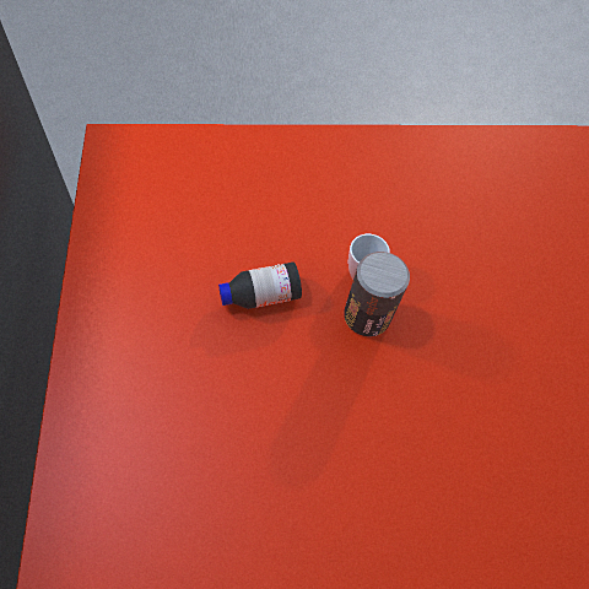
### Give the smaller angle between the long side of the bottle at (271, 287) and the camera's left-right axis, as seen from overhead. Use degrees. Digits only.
15

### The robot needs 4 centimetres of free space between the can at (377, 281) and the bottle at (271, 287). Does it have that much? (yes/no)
Yes.

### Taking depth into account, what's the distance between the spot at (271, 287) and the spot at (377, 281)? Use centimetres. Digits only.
15

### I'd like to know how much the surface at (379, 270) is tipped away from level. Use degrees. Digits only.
0

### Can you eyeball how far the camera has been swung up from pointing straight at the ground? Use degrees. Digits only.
29

